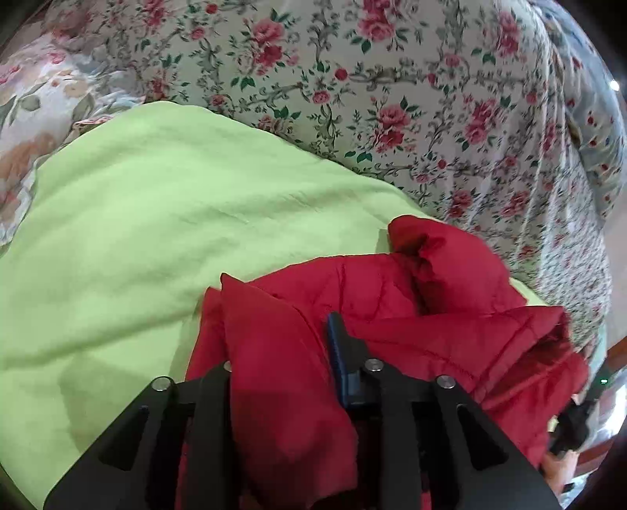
The distance between the lens and the point at (499, 226) is 11.0 inches.
Of the two, the floral bed near (392, 98) and the green sheet near (156, 220), the farther is the floral bed.
The floral bed near (392, 98) and the point at (178, 78) are 8.8 inches apart.
Looking through the camera, the point at (437, 387) is about 2.5 inches away.
